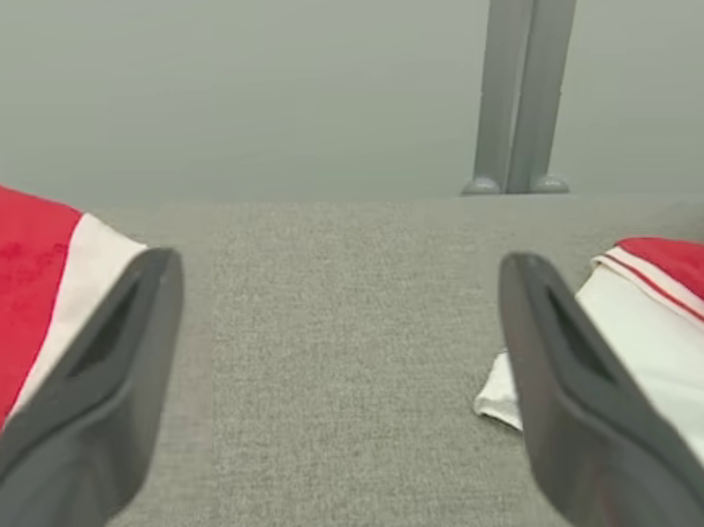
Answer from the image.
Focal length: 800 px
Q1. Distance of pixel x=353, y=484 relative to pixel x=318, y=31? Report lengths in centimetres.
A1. Around 50.5 cm

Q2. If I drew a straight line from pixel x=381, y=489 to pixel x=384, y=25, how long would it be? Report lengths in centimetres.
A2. Around 51.3 cm

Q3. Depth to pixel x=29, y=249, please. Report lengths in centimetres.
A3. Around 30.5 cm

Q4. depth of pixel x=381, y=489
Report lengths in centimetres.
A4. Around 26.4 cm

